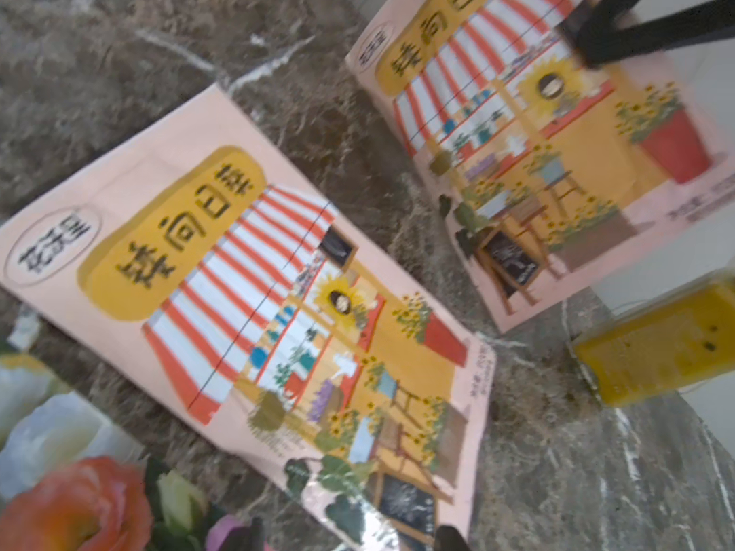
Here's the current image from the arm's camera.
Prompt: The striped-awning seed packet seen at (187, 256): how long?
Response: 17.4 centimetres

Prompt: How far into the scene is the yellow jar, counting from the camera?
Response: 22.7 centimetres

